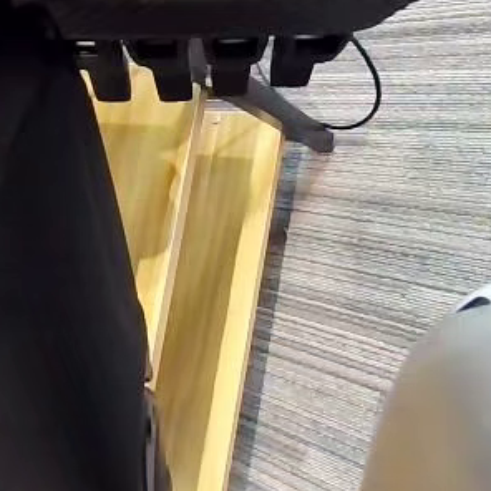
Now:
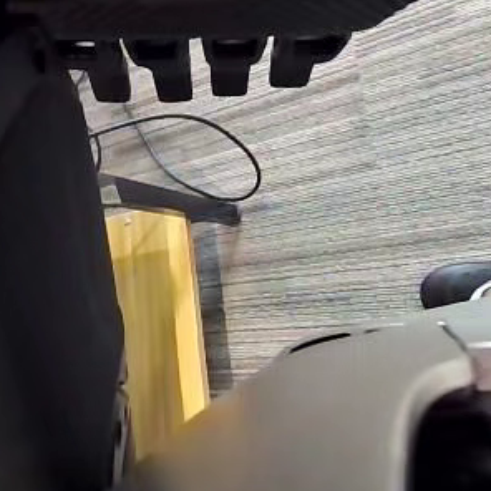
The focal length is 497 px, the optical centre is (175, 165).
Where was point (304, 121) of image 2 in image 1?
[440, 61]
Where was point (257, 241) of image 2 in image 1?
[345, 176]
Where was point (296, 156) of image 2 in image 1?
[417, 97]
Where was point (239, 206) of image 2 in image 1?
[336, 135]
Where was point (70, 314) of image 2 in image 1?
on the gripper
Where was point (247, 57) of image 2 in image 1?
on the gripper
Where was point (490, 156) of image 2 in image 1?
out of view
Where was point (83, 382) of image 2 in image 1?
on the gripper
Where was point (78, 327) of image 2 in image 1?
on the gripper
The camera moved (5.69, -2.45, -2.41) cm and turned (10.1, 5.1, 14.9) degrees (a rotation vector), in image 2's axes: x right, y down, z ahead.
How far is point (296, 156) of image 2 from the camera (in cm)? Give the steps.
In image 1: (417, 97)
Lens distortion: small
Corrected for the turn = (417, 97) rotated by (-10.1, -5.1, -14.9) degrees = (348, 134)
Disparity in x = 348 − 296 = 52 px
Pixels from centre = 348 − 175 = 173 px
Depth = (focal length × move right − pixels from centre × move ahead) ÷ disparity = (497 × 5.69 − 173 × (-2.41)) ÷ 52 = (2827.93 − (-416.93)) ÷ 52 = 3244.86 ÷ 52 = 62.4 cm
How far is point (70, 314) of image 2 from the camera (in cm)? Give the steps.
In image 1: it moves with the camera, so can't triangulate
Depth ≈ 6.0 cm
